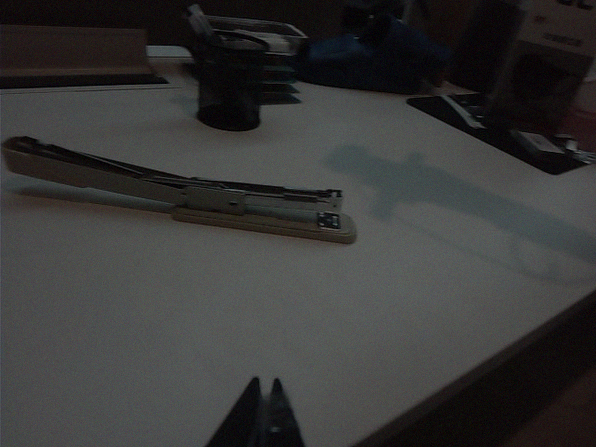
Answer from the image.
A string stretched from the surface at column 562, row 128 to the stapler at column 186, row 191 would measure 27.1in.
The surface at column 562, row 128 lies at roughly 29.3in from the camera.
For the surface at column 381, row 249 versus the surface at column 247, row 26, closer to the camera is the surface at column 381, row 249.
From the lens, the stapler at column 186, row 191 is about 14.0in away.
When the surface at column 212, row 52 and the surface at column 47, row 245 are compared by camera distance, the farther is the surface at column 212, row 52.
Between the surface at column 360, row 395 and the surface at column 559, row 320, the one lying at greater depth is the surface at column 559, row 320.
